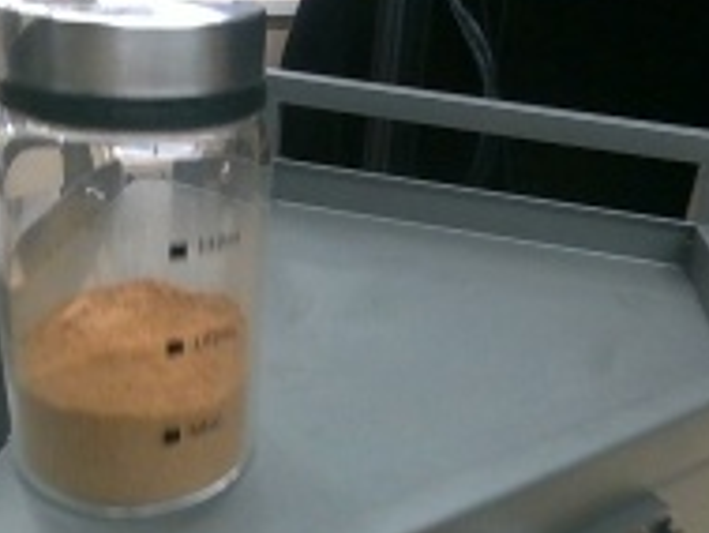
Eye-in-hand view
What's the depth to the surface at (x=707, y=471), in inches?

9.3

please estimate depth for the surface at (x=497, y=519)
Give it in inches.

7.3

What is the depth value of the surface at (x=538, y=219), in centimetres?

34.9

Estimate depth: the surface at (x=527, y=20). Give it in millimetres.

1326

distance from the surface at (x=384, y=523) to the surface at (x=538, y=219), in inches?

8.1

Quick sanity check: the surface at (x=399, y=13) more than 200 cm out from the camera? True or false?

False

